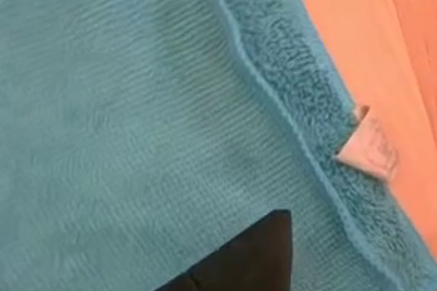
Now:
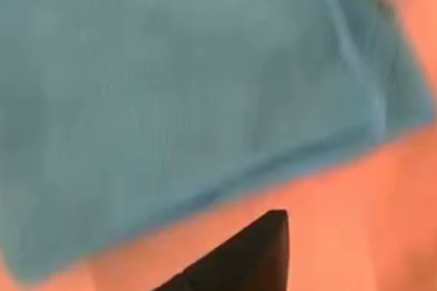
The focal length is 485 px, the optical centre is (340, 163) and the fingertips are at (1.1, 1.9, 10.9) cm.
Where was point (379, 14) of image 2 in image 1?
[374, 193]
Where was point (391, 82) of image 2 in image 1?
[397, 256]
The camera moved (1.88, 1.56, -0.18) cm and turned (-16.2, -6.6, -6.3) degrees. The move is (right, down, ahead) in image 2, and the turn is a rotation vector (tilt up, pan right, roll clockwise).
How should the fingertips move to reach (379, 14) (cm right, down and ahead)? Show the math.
Match in image 1: (374, 193)
Lens distortion: small
With the camera's turn undone = (374, 193) rotated by (16.2, 6.6, 6.3) degrees = (437, 61)
Disparity in x = 437 - 379 = 58 px
Pixels from centre = 437 - 340 = 97 px
Depth = (focal length * move right - pixels from centre * move ahead) / disparity = (485 * 1.88 - 97 * (-0.18)) / 58 = (911.8 - (-17.46)) / 58 = 929.26 / 58 = 16.0 cm
Right of the camera = (x - centre x) * depth / focal length = (379 - 340) * 16.0 / 485 = 1.3 cm
Down from the camera = (y - centre y) * depth / focal length = (14 - 163) * 16.0 / 485 = -4.9 cm
Offset = (right, down, depth) - fingertips = (1.3, -4.9, 16.0) - (1.1, 1.9, 10.9) = (0.2, -6.8, 5.1) cm
Between the fingers? no
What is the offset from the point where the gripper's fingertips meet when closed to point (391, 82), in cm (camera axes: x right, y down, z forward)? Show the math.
Match in image 1: (397, 256)
Lens distortion: small
With the camera's turn undone = (397, 256) rotated by (16.2, 6.6, 6.3) degrees = (450, 127)
Disparity in x = 450 - 391 = 59 px
Pixels from centre = 450 - 340 = 110 px
Depth = (focal length * move right - pixels from centre * move ahead) / disparity = (485 * 1.88 - 110 * (-0.18)) / 59 = (911.8 - (-19.8)) / 59 = 931.6 / 59 = 15.8 cm
Right of the camera = (x - centre x) * depth / focal length = (391 - 340) * 15.8 / 485 = 1.7 cm
Down from the camera = (y - centre y) * depth / focal length = (82 - 163) * 15.8 / 485 = -2.6 cm
Offset = (right, down, depth) - fingertips = (1.7, -2.6, 15.8) - (1.1, 1.9, 10.9) = (0.6, -4.5, 4.9) cm
Between the fingers? no
